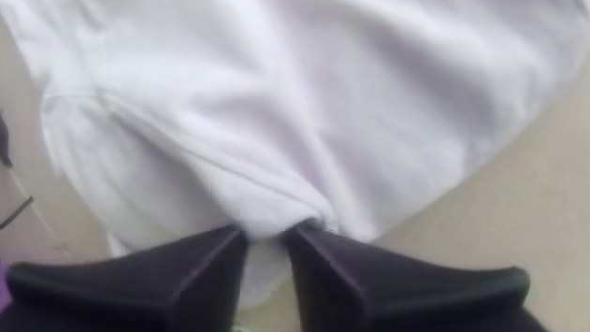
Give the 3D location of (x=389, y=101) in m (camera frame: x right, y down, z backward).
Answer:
(0.031, -0.021, -0.102)

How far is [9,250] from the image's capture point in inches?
13.33

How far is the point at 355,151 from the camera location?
0.107 meters

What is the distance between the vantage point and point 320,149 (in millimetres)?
108

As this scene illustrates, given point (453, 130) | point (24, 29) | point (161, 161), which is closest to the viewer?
point (453, 130)

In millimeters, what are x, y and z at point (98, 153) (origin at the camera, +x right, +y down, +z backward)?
(-90, -4, -128)

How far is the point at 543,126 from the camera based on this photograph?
9.3 cm

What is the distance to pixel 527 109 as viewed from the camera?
0.089 m

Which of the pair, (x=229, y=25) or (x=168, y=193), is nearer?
(x=229, y=25)

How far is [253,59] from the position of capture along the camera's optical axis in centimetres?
10.4

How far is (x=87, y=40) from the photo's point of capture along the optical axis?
130 mm

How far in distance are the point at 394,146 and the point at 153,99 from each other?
87 millimetres

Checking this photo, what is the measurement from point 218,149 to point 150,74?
0.042m

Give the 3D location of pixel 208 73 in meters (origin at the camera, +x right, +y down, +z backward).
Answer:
(-0.030, -0.032, -0.107)

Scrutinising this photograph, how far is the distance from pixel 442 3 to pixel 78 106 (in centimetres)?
15.8

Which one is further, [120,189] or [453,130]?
[120,189]

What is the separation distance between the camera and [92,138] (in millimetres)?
126

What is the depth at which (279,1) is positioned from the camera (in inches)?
4.06

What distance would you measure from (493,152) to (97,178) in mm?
169

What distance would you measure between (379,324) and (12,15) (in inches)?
11.70

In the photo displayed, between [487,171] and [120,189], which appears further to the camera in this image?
[120,189]

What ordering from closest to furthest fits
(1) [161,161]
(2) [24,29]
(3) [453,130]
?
1. (3) [453,130]
2. (1) [161,161]
3. (2) [24,29]
